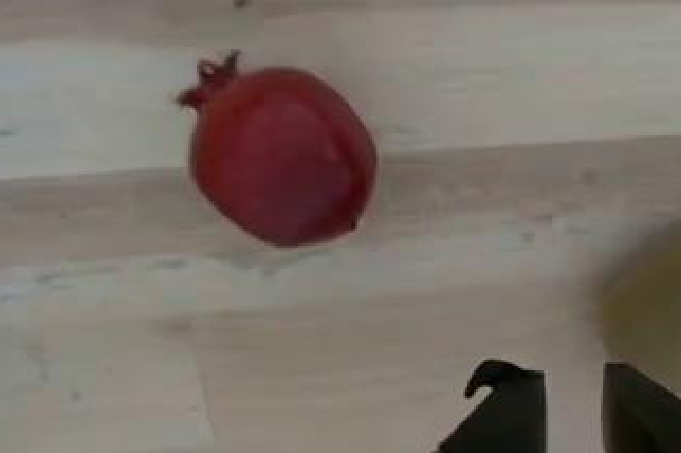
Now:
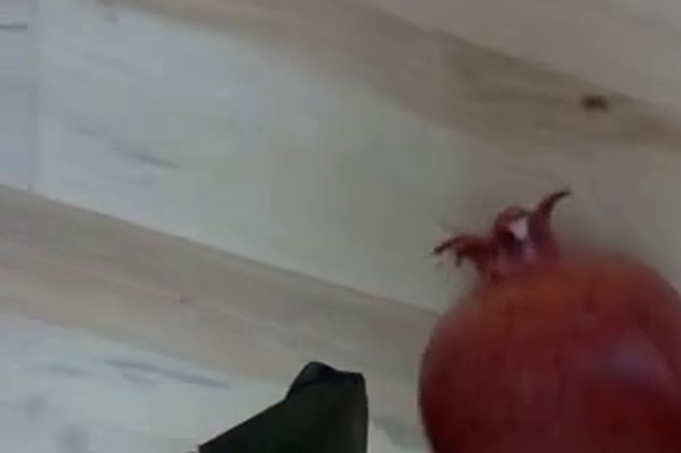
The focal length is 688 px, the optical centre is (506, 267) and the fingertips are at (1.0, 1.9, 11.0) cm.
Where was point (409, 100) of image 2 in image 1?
[141, 40]
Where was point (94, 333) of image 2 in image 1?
[22, 264]
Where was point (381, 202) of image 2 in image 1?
[150, 106]
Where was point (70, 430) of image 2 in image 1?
[31, 344]
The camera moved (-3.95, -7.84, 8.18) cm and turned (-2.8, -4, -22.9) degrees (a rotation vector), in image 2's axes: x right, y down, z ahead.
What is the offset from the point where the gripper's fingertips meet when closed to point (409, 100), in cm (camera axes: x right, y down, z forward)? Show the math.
Same point in image 1: (141, 40)
Lens distortion: small
Corrected for the turn = (141, 40) rotated by (2.8, 4, 22.9) degrees = (313, -105)
Disparity in y = -105 - 100 = -205 px
Pixels from centre = -105 - 267 = -372 px
Depth = (focal length · move down - pixels from centre · move ahead) / disparity = (688 · (-7.84) - (-372) · 8.18) / (-205) = (-5393.92 - (-3042.96)) / (-205) = -2350.96 / (-205) = 11.5 cm
Right of the camera = (x - centre x) · depth / focal length = (409 - 506) · 11.5 / 688 = -1.6 cm
Down from the camera = (y - centre y) · depth / focal length = (100 - 267) · 11.5 / 688 = -2.8 cm
Offset = (right, down, depth) - fingertips = (-1.6, -2.8, 11.5) - (1.0, 1.9, 11.0) = (-2.6, -4.7, 0.5) cm
Would closing now pinch that exact spot? no
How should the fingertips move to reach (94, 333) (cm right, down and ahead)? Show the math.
Same point in image 1: (22, 264)
Lens distortion: small
Corrected for the turn = (22, 264) rotated by (2.8, 4, 22.9) degrees = (130, 60)
Disparity in y = 60 - 333 = -273 px
Pixels from centre = 60 - 267 = -207 px
Depth = (focal length · move down - pixels from centre · move ahead) / disparity = (688 · (-7.84) - (-207) · 8.18) / (-273) = (-5393.92 - (-1693.26)) / (-273) = -3700.66 / (-273) = 13.6 cm
Right of the camera = (x - centre x) · depth / focal length = (94 - 506) · 13.6 / 688 = -8.1 cm
Down from the camera = (y - centre y) · depth / focal length = (333 - 267) · 13.6 / 688 = 1.3 cm
Offset = (right, down, depth) - fingertips = (-8.1, 1.3, 13.6) - (1.0, 1.9, 11.0) = (-9.1, -0.6, 2.6) cm
Would closing now pinch that exact spot? no
